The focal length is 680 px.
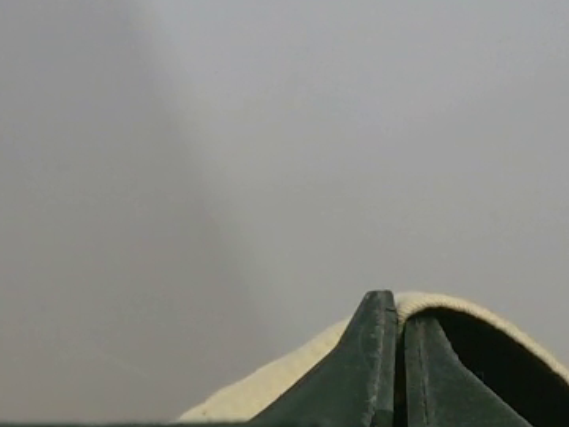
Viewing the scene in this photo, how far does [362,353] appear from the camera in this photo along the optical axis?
0.347 feet

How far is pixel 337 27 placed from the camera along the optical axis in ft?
1.33

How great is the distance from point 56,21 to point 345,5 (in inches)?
8.75

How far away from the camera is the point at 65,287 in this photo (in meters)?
0.58

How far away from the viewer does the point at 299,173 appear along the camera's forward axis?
0.44m

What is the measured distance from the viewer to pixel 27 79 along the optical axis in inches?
21.25

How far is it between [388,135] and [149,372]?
0.928ft

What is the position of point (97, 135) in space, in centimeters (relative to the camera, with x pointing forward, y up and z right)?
(52.0, 5.6, -13.0)

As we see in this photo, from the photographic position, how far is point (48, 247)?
0.58m

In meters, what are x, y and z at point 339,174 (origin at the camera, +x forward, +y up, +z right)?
(0.428, 0.024, 0.036)

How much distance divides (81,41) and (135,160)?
0.09m

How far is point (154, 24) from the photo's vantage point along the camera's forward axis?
0.47 metres

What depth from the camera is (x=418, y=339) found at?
0.369ft

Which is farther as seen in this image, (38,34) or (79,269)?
(79,269)

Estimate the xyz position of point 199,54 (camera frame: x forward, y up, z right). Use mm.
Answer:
(458, 102, -52)

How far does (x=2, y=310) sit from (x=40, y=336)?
1.68 inches

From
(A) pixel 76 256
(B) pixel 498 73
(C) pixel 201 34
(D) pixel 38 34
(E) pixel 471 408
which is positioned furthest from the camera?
(A) pixel 76 256

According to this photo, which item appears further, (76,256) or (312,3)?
(76,256)

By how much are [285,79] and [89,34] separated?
15.4cm

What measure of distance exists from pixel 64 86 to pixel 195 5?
130 mm

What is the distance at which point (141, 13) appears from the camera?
1.554 feet

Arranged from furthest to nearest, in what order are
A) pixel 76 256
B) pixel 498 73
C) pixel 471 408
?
pixel 76 256
pixel 498 73
pixel 471 408

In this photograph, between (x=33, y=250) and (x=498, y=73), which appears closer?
(x=498, y=73)
